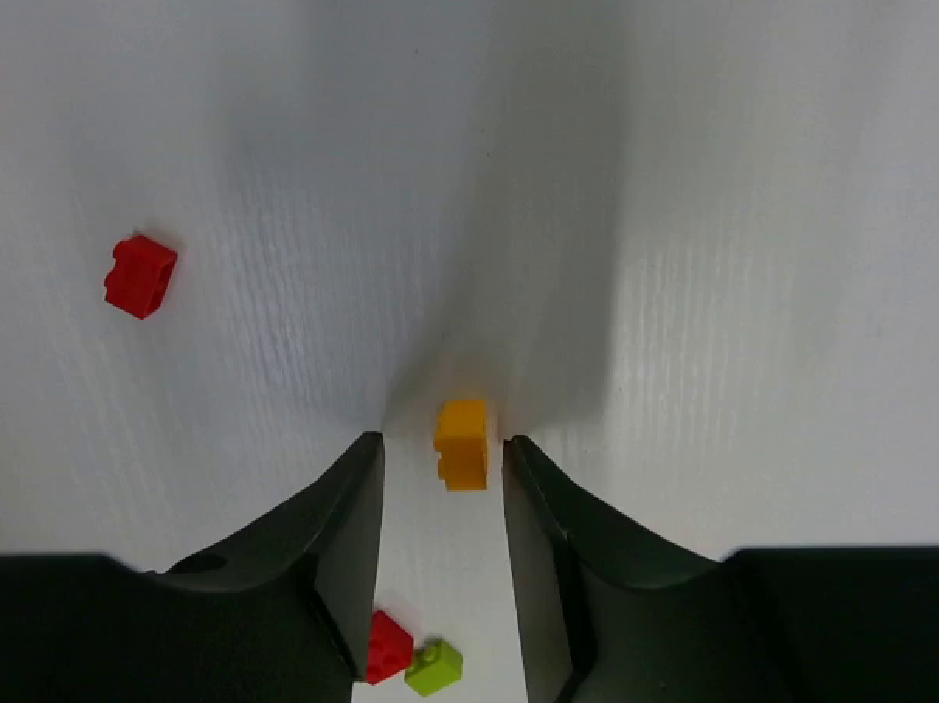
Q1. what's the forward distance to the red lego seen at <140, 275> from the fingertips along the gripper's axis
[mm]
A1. I'd say 23 mm.

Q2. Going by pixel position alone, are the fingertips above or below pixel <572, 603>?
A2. The fingertips appear above pixel <572, 603> in the image.

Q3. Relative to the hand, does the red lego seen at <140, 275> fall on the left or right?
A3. From what I can see, left.

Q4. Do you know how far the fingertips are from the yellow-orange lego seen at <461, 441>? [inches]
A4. The gap is 0.4 in.

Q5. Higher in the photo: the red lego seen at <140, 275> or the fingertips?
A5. In the photo, the red lego seen at <140, 275> appears higher than the fingertips.

